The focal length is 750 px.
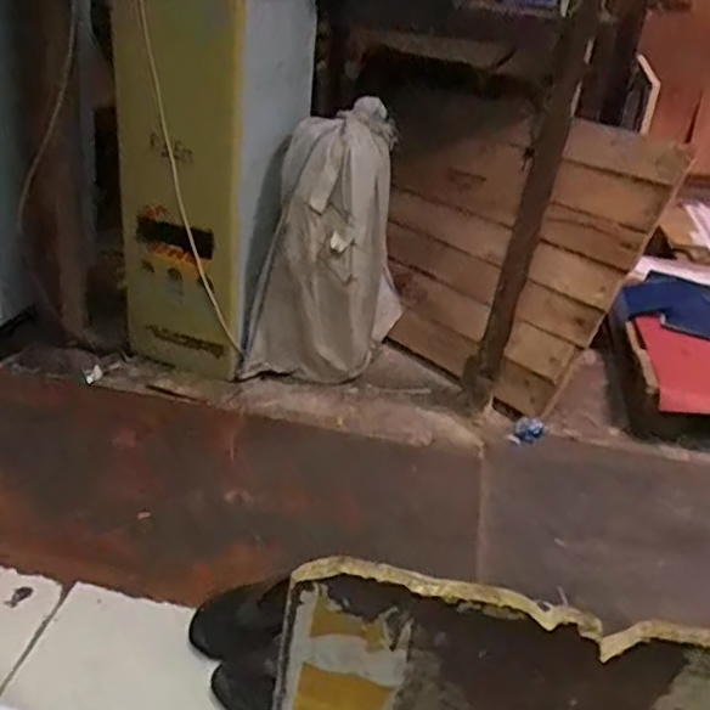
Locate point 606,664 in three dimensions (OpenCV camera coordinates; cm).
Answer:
(20.7, 25.5, 61.5)

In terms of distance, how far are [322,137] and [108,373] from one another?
69.5 centimetres

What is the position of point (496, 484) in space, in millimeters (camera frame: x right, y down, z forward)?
(275, 251, 1451)

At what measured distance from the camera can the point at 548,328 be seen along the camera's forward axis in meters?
1.64

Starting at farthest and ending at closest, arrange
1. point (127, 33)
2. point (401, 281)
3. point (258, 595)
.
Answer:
point (401, 281)
point (127, 33)
point (258, 595)

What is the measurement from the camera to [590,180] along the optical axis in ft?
5.30

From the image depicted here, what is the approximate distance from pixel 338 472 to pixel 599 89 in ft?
4.15

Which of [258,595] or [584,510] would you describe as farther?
[584,510]

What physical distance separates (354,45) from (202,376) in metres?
1.11

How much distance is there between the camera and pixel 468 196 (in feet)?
6.02

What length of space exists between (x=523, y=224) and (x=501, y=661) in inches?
38.06

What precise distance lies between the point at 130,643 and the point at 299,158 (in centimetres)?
91.7

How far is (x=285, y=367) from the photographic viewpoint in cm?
169.3

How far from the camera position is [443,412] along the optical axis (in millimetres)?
1605

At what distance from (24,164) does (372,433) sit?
834 millimetres

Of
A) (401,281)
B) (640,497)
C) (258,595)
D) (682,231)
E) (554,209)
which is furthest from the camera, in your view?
(682,231)

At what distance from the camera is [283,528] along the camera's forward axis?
129.5 centimetres

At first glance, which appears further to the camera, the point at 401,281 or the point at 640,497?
the point at 401,281

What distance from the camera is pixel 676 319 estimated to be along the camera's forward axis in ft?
6.39

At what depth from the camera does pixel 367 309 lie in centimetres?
167.5

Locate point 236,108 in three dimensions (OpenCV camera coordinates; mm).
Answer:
(-226, -470, 1426)

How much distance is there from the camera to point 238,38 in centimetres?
131.1
